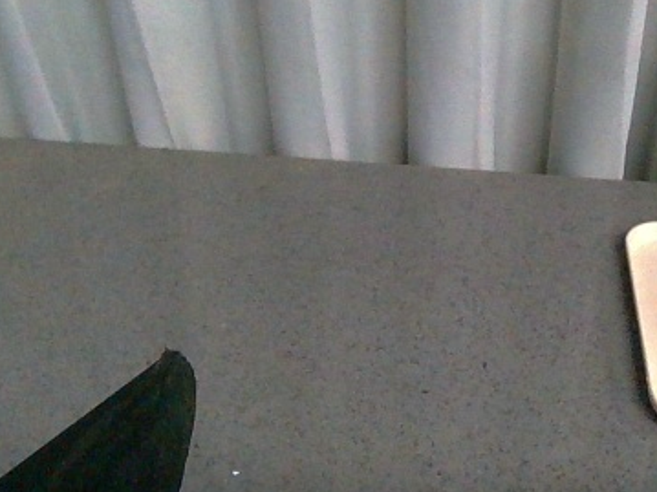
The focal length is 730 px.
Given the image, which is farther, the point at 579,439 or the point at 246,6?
the point at 246,6

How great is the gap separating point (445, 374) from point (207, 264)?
0.705 feet

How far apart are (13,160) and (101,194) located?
135mm

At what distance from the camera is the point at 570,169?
2.154ft

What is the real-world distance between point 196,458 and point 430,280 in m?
0.212

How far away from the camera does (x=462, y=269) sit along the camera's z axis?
0.540m

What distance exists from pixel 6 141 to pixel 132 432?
79.2cm

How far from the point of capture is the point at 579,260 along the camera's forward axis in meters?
0.540

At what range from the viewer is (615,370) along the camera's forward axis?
0.434 metres

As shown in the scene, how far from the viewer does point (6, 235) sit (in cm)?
62.4

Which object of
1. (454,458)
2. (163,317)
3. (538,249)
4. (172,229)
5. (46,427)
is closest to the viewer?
(454,458)

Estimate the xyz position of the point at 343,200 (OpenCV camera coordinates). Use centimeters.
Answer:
(1.4, -4.1, 64.9)

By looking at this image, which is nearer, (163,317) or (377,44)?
(163,317)

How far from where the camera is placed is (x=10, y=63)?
0.721m

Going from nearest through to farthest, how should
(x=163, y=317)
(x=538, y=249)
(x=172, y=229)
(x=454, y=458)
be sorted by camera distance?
(x=454, y=458) → (x=163, y=317) → (x=538, y=249) → (x=172, y=229)

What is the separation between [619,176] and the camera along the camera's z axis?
656 mm

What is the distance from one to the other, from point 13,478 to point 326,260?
19.08 inches

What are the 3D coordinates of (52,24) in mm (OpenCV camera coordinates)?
(-254, -206, 705)

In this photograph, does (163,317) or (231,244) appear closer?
(163,317)

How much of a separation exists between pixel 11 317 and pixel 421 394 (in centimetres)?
28.8

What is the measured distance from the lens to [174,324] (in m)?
0.506

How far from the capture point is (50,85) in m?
0.740

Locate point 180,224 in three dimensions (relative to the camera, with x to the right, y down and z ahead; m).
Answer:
(-0.121, -0.019, 0.627)
